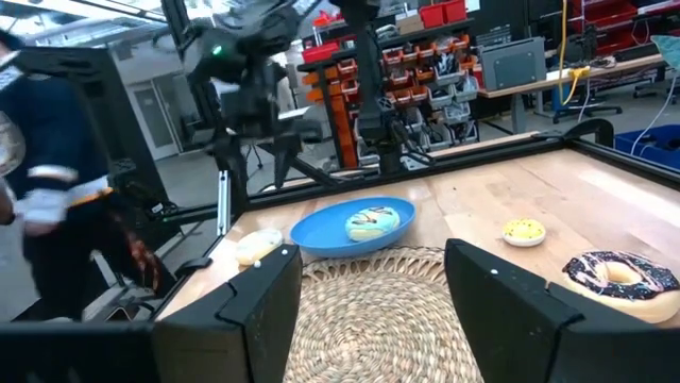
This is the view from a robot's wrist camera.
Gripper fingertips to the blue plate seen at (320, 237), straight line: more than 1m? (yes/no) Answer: no
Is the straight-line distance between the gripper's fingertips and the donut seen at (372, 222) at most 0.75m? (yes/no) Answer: yes
